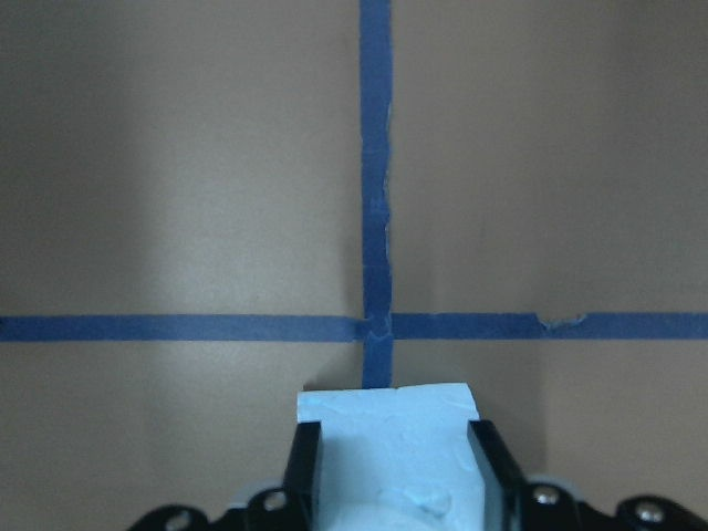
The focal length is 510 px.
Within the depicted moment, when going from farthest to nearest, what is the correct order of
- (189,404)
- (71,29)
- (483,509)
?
1. (189,404)
2. (71,29)
3. (483,509)

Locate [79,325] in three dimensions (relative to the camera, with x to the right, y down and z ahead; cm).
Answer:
(-10.0, 2.2, 18.6)

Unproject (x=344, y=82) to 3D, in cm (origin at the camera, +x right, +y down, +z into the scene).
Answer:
(-0.4, -5.6, 15.8)

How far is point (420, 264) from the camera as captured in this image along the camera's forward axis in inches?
6.78

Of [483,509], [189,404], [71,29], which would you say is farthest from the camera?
[189,404]

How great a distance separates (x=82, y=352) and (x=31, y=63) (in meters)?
0.100

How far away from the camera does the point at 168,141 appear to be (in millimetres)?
166

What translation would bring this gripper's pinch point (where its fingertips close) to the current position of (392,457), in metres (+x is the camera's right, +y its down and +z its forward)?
(-0.001, -0.001, -0.008)

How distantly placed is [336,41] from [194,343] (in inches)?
4.45

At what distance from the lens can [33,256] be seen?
0.180 m

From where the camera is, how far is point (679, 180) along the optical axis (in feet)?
0.526

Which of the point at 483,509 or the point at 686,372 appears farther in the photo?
the point at 686,372

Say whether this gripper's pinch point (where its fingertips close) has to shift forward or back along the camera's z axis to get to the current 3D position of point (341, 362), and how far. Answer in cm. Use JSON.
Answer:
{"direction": "forward", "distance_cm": 2.3}

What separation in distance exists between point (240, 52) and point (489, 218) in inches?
3.69

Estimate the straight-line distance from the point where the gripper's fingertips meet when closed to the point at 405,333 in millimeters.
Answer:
39

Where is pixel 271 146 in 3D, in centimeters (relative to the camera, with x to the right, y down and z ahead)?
(-2.7, -3.8, 16.5)

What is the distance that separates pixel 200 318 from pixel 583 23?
6.07 inches

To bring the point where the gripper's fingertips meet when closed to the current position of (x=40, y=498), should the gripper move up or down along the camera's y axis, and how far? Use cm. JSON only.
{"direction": "down", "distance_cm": 3.7}

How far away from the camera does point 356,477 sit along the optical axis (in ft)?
0.482

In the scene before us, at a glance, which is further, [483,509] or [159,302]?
[159,302]

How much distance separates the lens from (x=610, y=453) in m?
0.187

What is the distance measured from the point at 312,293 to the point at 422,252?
0.040m

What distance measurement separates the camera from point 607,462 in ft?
0.617

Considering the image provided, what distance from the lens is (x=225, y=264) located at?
0.176 metres

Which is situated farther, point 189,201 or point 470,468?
point 189,201

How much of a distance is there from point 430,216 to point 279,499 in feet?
0.316

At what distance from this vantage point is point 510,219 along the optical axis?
16.6 cm
